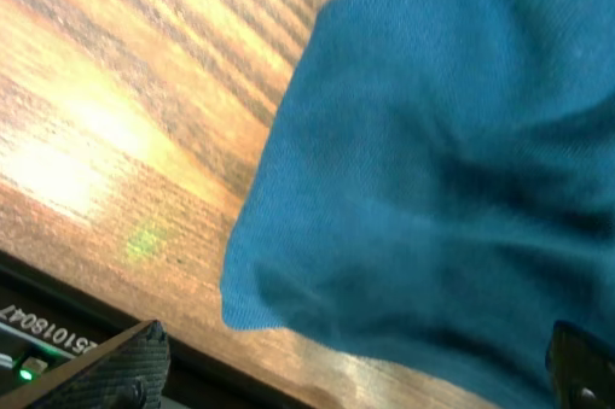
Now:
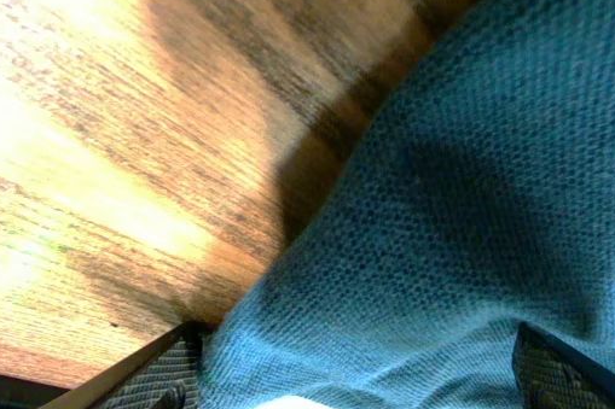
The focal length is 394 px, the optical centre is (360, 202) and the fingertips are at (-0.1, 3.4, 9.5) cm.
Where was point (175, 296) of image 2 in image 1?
[213, 237]
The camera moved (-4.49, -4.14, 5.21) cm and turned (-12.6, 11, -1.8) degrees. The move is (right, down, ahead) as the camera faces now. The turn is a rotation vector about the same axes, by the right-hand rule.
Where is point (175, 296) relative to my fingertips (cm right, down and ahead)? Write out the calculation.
Same point in image 1: (213, 237)
Lens distortion: small
With the camera's turn undone = (213, 237) rotated by (12.6, -11, 1.8) degrees = (118, 142)
Parallax in y = 142 - 296 = -154 px
Pixels from centre = 142 - 202 = -60 px
Depth = (focal length · move down - pixels from centre · move ahead) / parallax = (394 · (-4.14) - (-60) · 5.21) / (-154) = (-1631.16 - (-312.6)) / (-154) = -1318.56 / (-154) = 8.6 cm
Right of the camera = (x - centre x) · depth / focal length = (175 - 360) · 8.6 / 394 = -4.0 cm
Down from the camera = (y - centre y) · depth / focal length = (296 - 202) · 8.6 / 394 = 2.1 cm
Offset = (right, down, depth) - fingertips = (-4.0, 2.1, 8.6) - (-0.1, 3.4, 9.5) = (-3.9, -1.3, -0.9) cm
Between the fingers? maybe
